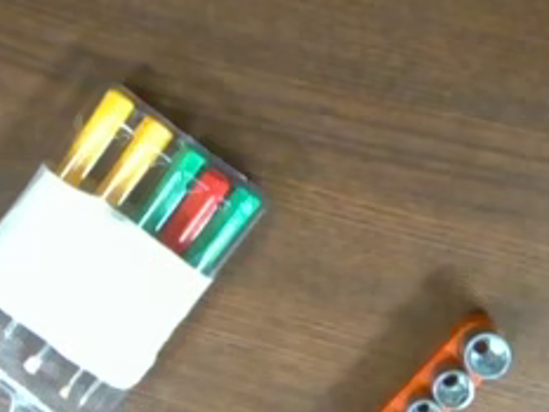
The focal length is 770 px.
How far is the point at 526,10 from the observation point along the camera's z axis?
26.4 cm

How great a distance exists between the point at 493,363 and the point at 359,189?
0.250 feet

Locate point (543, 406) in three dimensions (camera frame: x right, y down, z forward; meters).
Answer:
(0.098, 0.073, 0.280)

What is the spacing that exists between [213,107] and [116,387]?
10.4 cm

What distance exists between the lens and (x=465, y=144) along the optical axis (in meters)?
0.27

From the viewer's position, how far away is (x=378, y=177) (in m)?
0.28

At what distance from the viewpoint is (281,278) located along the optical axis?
0.28 metres

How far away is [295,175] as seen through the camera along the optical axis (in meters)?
0.28

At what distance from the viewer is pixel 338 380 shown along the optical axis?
0.29 metres

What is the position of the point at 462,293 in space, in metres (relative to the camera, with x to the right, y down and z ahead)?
(0.069, 0.031, 0.278)

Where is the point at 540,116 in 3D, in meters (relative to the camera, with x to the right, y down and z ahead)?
(0.095, -0.032, 0.268)

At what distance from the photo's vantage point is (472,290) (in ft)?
0.91

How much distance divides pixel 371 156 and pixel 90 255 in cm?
10.3

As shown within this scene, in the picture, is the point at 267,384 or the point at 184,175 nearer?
the point at 184,175

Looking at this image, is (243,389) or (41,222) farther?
(243,389)

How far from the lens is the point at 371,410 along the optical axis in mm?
286

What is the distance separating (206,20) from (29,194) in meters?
0.09

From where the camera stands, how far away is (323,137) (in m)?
0.28

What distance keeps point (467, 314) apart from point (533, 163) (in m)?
0.06
